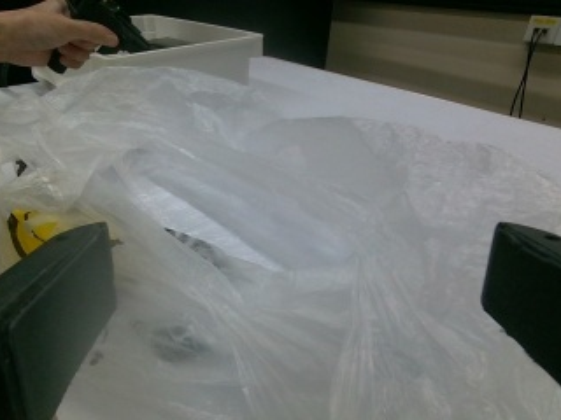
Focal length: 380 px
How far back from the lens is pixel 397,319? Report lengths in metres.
0.196 m
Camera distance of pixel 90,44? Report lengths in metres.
0.436 m
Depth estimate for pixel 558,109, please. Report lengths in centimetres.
131.7 cm
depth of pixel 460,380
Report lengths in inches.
6.8 in
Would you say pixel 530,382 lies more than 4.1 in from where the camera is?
yes
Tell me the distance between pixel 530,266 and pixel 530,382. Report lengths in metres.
0.132 m
